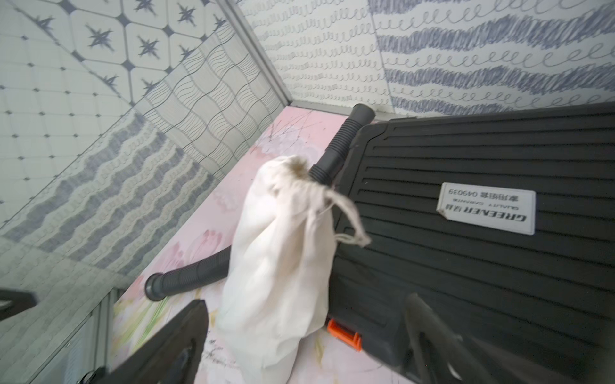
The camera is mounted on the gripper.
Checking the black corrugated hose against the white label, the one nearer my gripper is the white label.
